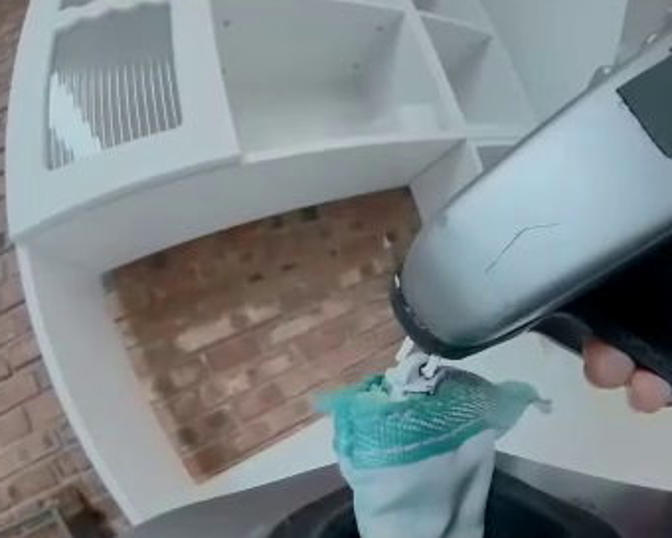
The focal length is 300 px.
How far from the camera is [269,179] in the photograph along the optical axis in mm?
466

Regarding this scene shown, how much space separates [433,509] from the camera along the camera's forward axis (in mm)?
61

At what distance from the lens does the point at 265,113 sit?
26.12 inches

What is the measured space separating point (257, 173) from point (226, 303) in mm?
321

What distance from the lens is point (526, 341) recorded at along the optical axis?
0.52 meters

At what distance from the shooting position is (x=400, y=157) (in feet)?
1.79

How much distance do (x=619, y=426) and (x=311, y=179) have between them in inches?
24.53

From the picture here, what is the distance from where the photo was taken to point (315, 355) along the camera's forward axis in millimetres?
684

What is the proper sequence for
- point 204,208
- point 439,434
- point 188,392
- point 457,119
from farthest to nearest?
point 188,392
point 457,119
point 204,208
point 439,434

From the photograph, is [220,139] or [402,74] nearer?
[220,139]

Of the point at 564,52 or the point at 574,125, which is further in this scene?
the point at 564,52

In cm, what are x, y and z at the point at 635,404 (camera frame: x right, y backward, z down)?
(8.2, -5.1, 3.8)

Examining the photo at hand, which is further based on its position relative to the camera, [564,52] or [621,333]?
[564,52]

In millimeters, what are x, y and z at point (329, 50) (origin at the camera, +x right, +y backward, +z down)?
(-41, -625, -491)

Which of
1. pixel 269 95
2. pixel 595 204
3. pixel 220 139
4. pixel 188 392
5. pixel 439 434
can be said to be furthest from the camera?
pixel 269 95

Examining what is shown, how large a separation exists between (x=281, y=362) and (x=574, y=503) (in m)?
0.66

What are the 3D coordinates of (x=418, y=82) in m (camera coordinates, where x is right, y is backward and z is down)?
(0.151, -0.576, -0.402)

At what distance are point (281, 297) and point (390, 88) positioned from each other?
21.40 inches

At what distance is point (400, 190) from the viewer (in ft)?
2.74

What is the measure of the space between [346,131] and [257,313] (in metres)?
0.47

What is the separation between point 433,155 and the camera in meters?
0.58

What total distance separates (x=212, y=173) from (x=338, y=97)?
490mm

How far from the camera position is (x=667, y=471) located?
0.15m
